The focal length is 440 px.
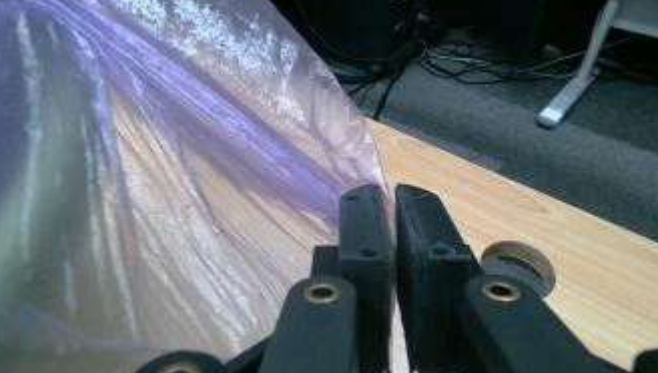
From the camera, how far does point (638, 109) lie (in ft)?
5.03

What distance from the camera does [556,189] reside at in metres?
1.25

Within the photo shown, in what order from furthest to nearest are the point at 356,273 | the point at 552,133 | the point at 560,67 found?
the point at 560,67
the point at 552,133
the point at 356,273

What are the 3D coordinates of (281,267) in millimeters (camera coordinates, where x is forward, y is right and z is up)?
(212, -22, -39)

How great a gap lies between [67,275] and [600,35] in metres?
1.77

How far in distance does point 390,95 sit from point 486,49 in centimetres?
57.1

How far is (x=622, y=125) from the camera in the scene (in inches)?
57.61

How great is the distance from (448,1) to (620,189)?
1095mm

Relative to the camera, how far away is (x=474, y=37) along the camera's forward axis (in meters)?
1.96

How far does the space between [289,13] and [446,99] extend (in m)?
0.65

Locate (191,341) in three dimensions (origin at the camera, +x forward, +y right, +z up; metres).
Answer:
(0.218, -0.068, -0.077)

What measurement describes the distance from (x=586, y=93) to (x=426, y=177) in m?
1.58

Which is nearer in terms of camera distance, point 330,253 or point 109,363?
point 330,253

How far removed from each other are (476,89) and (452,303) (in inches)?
67.42

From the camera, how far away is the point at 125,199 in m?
0.23

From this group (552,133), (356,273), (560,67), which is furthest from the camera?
(560,67)

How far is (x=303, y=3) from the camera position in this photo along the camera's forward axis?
5.003 feet

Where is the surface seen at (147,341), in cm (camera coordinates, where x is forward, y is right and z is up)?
(22.3, -9.1, -7.8)

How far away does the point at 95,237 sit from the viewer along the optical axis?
0.23m

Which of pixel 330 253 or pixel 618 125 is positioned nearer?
pixel 330 253

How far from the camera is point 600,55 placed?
5.475 ft

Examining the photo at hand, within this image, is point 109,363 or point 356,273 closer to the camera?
point 356,273

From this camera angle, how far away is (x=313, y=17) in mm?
1556
